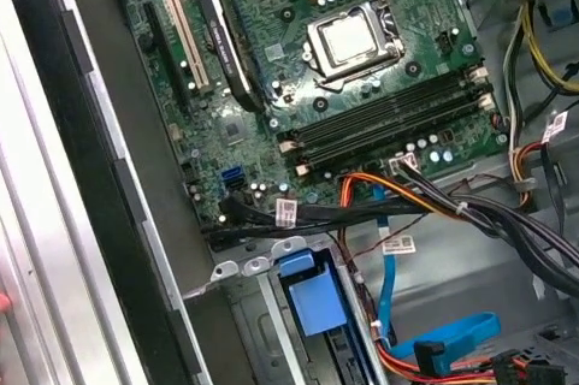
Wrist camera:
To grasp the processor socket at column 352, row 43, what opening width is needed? 71 millimeters
